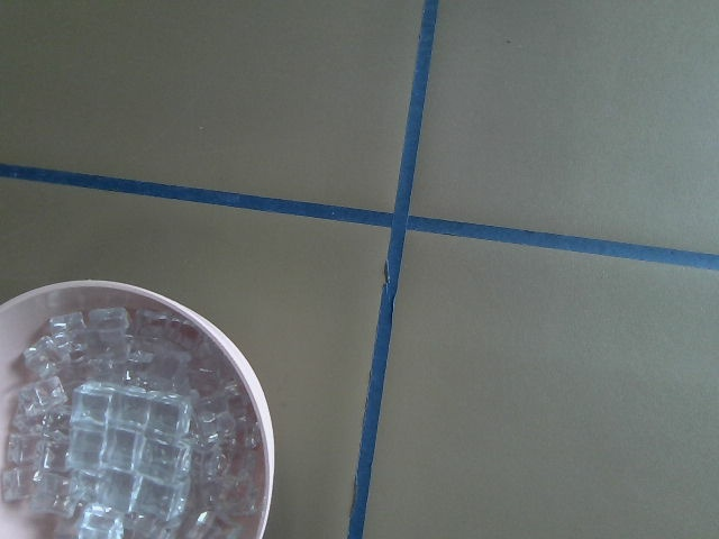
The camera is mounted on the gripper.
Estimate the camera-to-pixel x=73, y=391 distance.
about 32.9cm
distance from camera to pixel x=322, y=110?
about 37.2cm
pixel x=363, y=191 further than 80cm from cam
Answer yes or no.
no
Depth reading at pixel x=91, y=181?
about 38.4cm
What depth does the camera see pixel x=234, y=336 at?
about 37.1cm
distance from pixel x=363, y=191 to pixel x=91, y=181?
about 20.2cm
